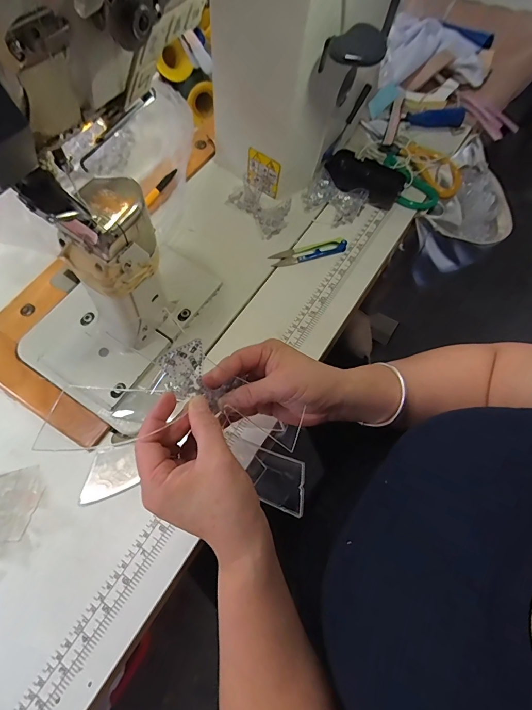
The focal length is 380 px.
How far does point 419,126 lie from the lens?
59.2 centimetres

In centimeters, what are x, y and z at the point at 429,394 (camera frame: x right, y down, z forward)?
(15.1, 3.7, 34.9)

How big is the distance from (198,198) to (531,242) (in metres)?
1.395

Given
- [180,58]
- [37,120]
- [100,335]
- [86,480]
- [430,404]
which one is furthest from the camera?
[180,58]

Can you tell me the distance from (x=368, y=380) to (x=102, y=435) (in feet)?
0.915

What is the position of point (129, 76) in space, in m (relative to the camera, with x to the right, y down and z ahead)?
(-0.079, -0.161, 0.218)

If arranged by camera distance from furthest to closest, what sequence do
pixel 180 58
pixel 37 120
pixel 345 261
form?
pixel 180 58 > pixel 345 261 > pixel 37 120

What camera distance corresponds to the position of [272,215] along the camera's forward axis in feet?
1.692

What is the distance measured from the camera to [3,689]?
30.9 cm

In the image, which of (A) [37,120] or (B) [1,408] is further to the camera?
(B) [1,408]

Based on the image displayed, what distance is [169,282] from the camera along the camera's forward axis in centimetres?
46.3

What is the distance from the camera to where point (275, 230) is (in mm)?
507

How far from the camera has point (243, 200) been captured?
51.6cm

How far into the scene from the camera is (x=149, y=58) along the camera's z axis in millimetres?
218

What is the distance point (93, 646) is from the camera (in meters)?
0.320

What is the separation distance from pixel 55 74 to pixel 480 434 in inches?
12.85

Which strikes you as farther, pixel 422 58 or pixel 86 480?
pixel 422 58

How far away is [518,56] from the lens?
2.139 feet

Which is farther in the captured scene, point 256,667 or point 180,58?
point 180,58

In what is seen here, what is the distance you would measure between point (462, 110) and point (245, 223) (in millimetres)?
402

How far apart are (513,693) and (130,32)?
0.338 meters

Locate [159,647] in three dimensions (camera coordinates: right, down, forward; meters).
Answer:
(-0.258, 0.703, 0.908)

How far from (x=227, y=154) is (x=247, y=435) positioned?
0.379 meters
